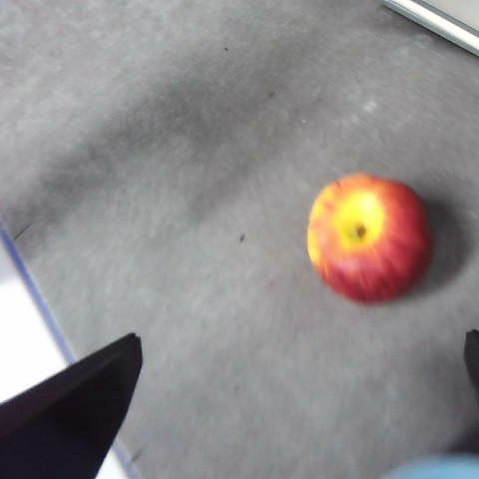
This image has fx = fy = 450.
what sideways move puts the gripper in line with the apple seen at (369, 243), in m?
Around 0.034 m to the right.
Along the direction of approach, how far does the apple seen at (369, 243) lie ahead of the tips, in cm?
The apple seen at (369, 243): 11.4 cm.
